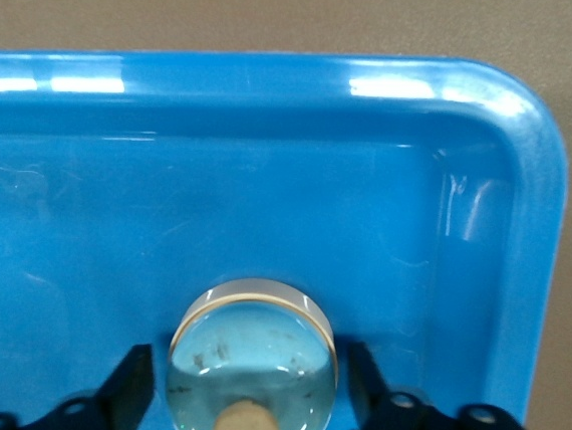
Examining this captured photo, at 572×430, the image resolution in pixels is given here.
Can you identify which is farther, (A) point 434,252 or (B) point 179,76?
(A) point 434,252

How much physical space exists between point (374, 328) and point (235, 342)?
0.190ft

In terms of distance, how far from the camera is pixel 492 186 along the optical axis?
0.384 ft

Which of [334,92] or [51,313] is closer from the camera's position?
[334,92]

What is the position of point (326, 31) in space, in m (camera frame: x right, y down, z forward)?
(0.014, -0.061, 0.130)

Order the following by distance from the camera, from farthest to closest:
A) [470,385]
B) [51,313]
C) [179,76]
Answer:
[51,313]
[470,385]
[179,76]

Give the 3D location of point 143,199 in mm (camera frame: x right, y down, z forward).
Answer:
(-52, -6, 140)

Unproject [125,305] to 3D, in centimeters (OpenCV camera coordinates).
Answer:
(-6.3, 3.6, 15.1)

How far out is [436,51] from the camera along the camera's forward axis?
0.130 meters

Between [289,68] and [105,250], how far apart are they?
97 mm

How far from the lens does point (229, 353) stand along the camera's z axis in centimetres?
11.9

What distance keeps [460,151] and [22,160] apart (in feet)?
0.500

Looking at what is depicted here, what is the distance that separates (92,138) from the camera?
13.5 centimetres

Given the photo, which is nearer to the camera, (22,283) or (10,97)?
(10,97)

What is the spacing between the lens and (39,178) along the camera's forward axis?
0.140 meters

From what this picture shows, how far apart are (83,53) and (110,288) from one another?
8.8 cm

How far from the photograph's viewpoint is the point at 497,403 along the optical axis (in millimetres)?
123

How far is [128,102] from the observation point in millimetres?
104

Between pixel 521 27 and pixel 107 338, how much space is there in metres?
0.188

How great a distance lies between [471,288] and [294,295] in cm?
5.9

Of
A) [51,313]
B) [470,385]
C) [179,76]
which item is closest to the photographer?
[179,76]

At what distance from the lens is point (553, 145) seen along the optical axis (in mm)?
105

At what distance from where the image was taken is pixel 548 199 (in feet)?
0.357
